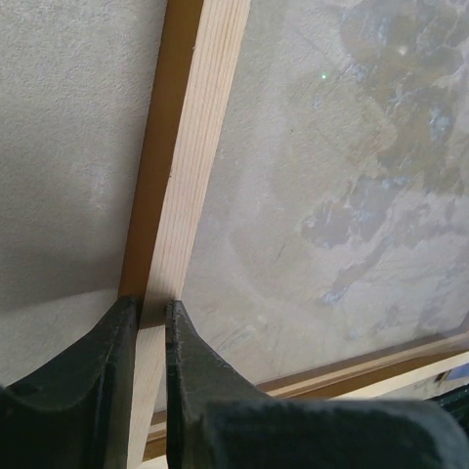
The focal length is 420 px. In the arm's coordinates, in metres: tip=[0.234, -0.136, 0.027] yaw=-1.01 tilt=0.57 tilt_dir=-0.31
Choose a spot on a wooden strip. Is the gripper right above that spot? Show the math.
Wooden strip: pixel (202, 31)
Going straight down, the gripper lands at: (133, 282)
Offset right in the image ≈ 0.018 m
Offset up in the image ≈ 0.088 m
Image right, in the arm's axes = (cos(yaw), sin(yaw)) = (cos(-1.01), sin(-1.01)) = (0.532, -0.847)
Image up, in the arm's axes = (-sin(yaw), cos(yaw)) = (0.847, 0.532)
Move = offset right × image right + offset up × image up = 0.018 × (0.532, -0.847) + 0.088 × (0.847, 0.532) = (0.084, 0.032) m
Target = tip + move = (0.234, -0.136) + (0.084, 0.032) = (0.318, -0.104) m
Length of the move = √(0.084² + 0.032²) = 0.090 m
Lined up (within 0.02 m)? 0.090 ≥ 0.02, so no
